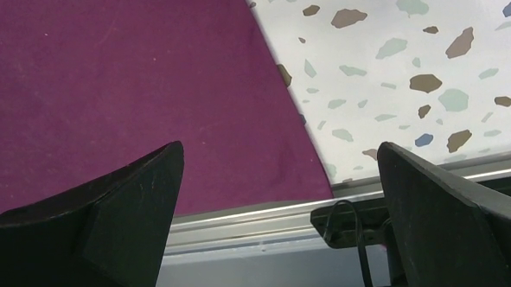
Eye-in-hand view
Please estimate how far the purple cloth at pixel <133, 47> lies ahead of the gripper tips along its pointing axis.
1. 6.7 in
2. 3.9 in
2
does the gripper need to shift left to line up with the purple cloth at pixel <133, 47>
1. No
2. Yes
2
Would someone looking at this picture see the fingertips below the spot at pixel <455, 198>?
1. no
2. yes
1
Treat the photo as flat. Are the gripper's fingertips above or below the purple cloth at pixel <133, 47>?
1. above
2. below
2
